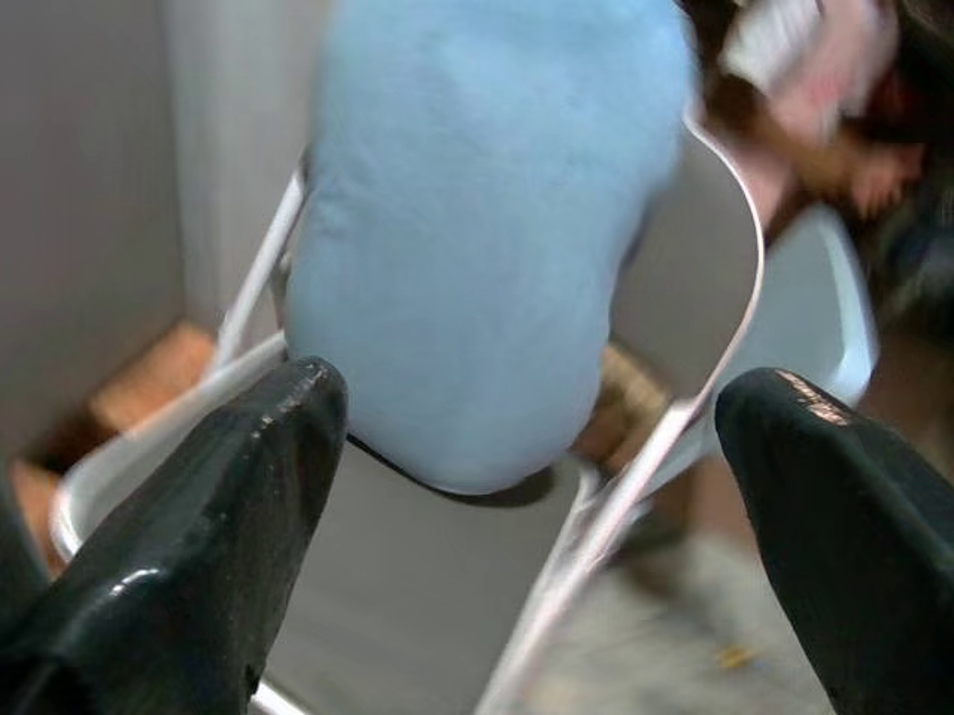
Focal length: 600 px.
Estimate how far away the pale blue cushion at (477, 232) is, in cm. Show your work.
Physical size ≈ 25.2 cm
Endpoints: (307, 205), (622, 256)
Apparent size = √((622 - 307)² + (256 - 205)²) = 319 px
Distance = focal length · physical size / apparent size = 600 · 25.2 / 319 = 47.4 cm
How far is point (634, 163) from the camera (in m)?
0.42
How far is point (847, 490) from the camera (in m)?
0.07
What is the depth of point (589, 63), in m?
0.41
